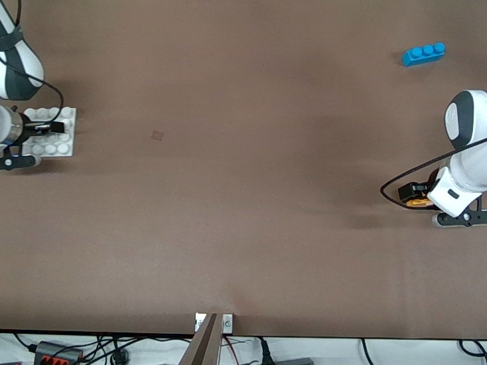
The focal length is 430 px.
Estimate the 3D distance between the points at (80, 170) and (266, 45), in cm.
59.0
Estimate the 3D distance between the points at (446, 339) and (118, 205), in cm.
80.4
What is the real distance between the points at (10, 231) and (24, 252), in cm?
6.3
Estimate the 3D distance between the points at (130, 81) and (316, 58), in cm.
50.9
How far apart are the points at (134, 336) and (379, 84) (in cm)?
86.3
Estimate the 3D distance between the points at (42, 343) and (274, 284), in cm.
52.9
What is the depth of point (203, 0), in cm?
123.0
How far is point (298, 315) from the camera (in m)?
0.973
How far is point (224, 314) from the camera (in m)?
0.969
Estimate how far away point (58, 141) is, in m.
1.082
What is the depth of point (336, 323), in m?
0.965
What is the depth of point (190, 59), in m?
1.184
